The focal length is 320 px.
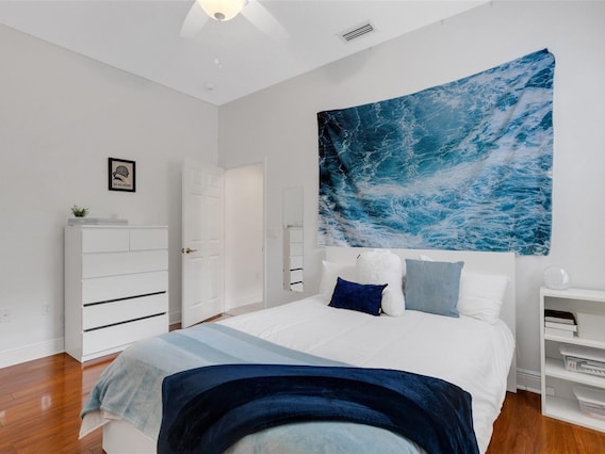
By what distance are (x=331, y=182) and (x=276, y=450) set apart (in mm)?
2680

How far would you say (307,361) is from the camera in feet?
4.59

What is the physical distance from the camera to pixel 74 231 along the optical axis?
9.70 feet

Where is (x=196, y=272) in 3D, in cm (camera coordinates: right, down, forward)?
(-131, 56, 394)

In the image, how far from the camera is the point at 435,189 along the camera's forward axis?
270cm

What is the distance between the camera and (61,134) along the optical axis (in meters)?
3.14

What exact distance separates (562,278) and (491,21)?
1993 millimetres

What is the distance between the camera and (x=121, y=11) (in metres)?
2.56

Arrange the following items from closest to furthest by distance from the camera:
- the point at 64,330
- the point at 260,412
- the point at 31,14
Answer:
1. the point at 260,412
2. the point at 31,14
3. the point at 64,330

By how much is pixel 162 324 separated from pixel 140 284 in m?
0.53

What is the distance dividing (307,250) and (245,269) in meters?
1.61

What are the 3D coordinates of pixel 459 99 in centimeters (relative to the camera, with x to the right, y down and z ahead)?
(129, -104, 259)

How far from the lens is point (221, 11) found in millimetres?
1885

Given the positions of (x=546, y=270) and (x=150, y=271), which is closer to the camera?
(x=546, y=270)

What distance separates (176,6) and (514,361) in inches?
147

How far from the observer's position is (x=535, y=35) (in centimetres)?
230

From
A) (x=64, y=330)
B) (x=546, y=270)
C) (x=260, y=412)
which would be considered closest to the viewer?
(x=260, y=412)

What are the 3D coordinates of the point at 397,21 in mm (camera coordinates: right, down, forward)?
(815, -1753, 2706)

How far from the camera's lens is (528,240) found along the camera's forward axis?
2.28 metres

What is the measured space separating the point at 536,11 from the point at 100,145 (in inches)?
161

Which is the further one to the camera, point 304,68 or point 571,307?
point 304,68

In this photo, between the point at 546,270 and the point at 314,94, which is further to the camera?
the point at 314,94

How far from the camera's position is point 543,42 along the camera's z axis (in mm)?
2264
